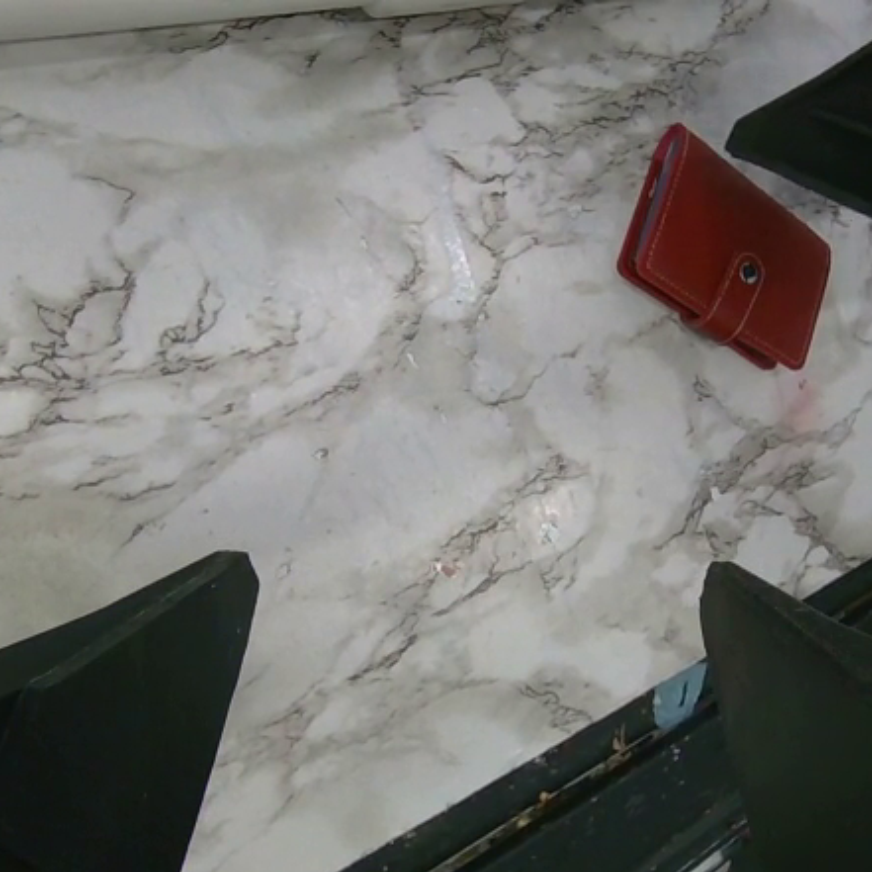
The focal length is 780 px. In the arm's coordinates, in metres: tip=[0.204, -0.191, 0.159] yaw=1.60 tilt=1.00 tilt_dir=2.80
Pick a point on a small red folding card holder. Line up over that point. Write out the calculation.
Small red folding card holder: pixel (714, 248)
Spot straight below the gripper: (285, 548)
Error right in the image: about 0.182 m
Error up in the image: about 0.130 m
Image right, in the arm's axes = (cos(yaw), sin(yaw)) = (cos(1.60), sin(1.60)) = (-0.029, 1.000)
Image up, in the arm's axes = (-sin(yaw), cos(yaw)) = (-1.000, -0.029)
Move = error right * image right + error up * image up = 0.182 * (-0.029, 1.000) + 0.130 * (-1.000, -0.029) = (-0.135, 0.178) m
Goal = tip + move = (0.204, -0.191) + (-0.135, 0.178) = (0.069, -0.013) m
Distance to move = sqrt((-0.135)^2 + 0.178^2) = 0.223 m
Lined up before moving (within 0.02 m)? 0.223 >= 0.02, so no
